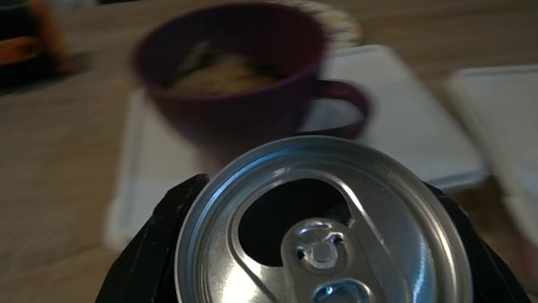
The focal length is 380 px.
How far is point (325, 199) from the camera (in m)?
0.074
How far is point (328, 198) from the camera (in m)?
0.074
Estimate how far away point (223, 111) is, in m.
0.162
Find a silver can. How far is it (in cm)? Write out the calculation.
Location: (323, 267)
Opposite edges: (176, 257), (466, 257)
Size in the image = 466 − 176 = 290 px
Actual size ≈ 5.0 cm
Distance = focal length × actual size ÷ size in the image = 380 × 5.0 ÷ 290 = 6.6 cm
